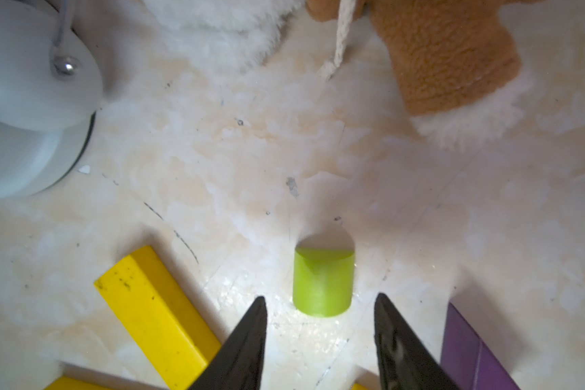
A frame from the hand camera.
Q: Which way should I push the yellow block at (138, 288) to get it farther from the lime-green cylinder at (322, 294): left or right, from the camera's view?
A: Left.
Q: The yellow block at (138, 288) lands on which side, left or right, if the image is flipped top-to-bottom?
A: Left.
